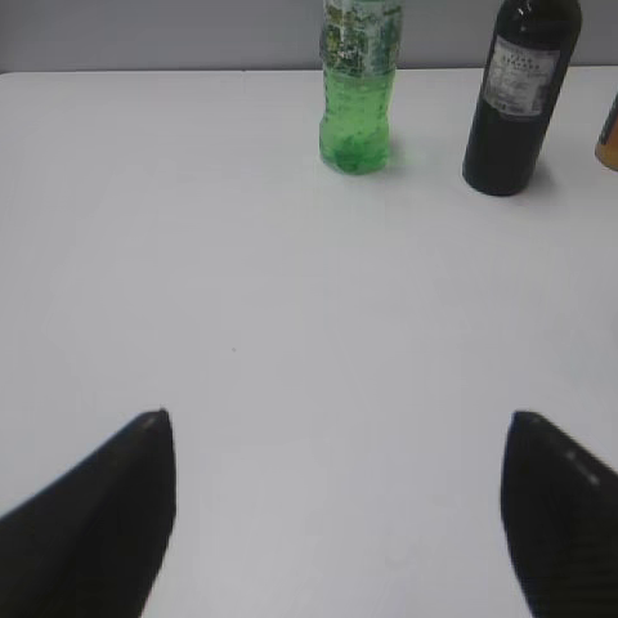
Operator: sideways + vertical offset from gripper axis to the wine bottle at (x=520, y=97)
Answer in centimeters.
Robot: 13.2 centimeters right and 4.4 centimeters up
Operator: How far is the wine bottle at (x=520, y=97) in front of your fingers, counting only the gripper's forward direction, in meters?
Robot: 0.366 meters
